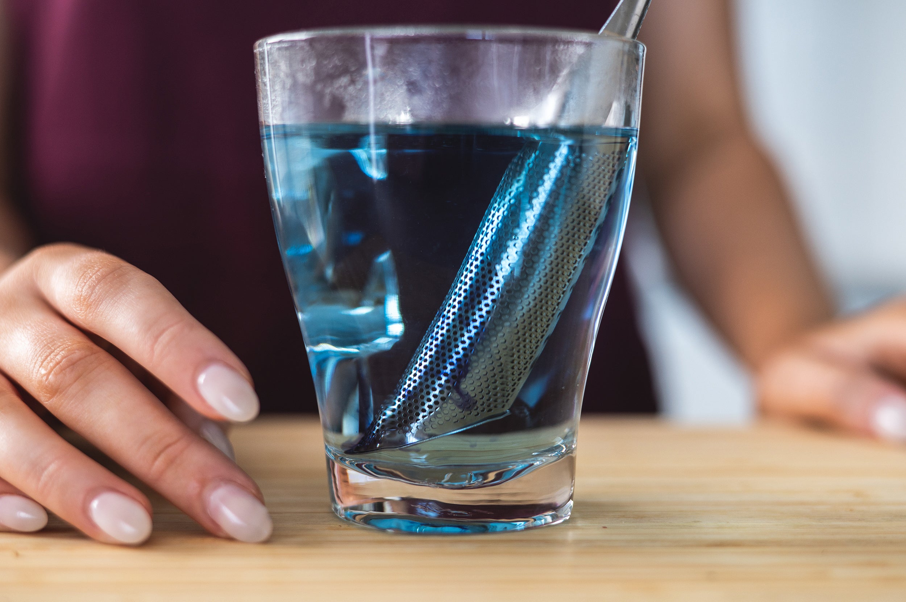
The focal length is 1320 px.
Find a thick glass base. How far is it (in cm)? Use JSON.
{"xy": [454, 504], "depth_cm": 27.3}
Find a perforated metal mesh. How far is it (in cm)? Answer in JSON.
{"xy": [503, 292], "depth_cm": 26.6}
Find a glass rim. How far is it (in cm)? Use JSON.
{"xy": [448, 32], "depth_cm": 25.2}
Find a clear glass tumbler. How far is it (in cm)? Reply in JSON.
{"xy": [450, 254], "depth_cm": 26.6}
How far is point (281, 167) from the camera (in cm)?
27.8
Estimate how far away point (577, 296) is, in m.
0.277
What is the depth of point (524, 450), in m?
0.274
